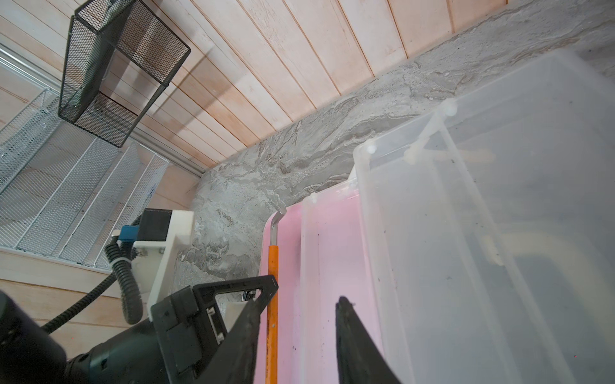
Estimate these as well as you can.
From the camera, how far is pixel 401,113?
It's about 337 mm away.
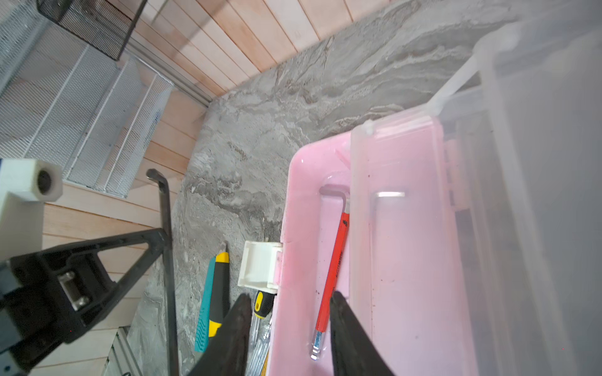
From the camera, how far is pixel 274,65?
It's about 574 mm away.
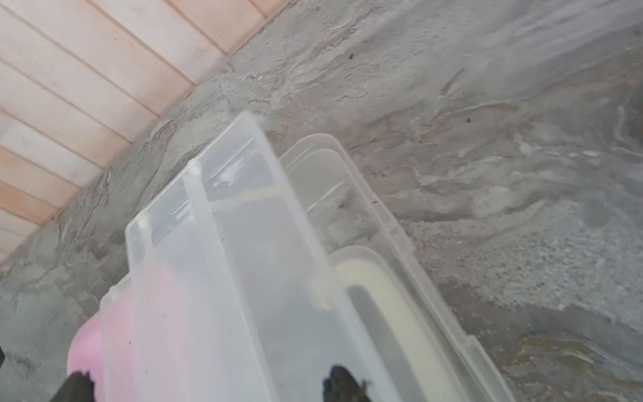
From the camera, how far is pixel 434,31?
It's about 378 mm away.
